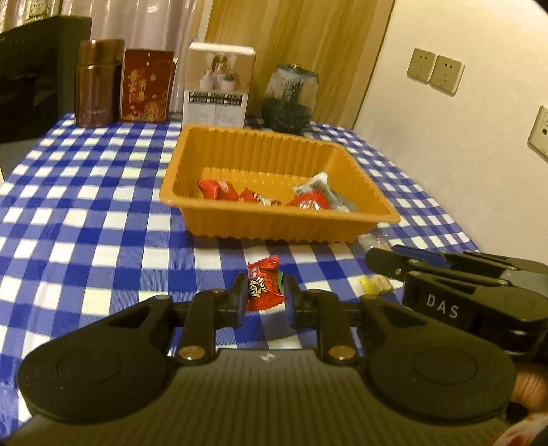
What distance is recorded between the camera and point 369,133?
71.6cm

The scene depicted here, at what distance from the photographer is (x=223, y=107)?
48.6 centimetres

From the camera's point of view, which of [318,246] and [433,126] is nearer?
[318,246]

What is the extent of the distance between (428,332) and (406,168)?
63.8 cm

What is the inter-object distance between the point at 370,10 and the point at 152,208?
76.3 cm

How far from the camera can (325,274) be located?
0.895ft

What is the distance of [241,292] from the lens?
0.110m

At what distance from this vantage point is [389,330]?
66mm

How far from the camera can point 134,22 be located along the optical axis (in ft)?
3.056

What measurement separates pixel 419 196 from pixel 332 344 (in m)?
0.552

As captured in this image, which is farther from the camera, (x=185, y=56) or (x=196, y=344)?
(x=185, y=56)

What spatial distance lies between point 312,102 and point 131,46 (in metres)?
1.164

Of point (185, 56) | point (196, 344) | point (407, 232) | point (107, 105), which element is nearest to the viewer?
point (196, 344)

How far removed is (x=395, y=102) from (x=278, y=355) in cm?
73.5

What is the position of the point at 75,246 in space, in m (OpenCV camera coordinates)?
(-0.206, 0.032, 0.216)

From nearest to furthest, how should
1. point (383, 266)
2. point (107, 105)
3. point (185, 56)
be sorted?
1. point (383, 266)
2. point (107, 105)
3. point (185, 56)

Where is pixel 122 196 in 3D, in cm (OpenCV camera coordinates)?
(-19.1, -2.7, 29.8)

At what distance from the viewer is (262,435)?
3.5 centimetres

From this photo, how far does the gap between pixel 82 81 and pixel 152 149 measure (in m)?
0.238

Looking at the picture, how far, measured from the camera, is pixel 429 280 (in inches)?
4.29

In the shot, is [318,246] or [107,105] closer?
[318,246]

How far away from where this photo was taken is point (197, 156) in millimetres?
382

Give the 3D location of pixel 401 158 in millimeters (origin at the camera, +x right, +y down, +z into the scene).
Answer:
(358, -156, 603)
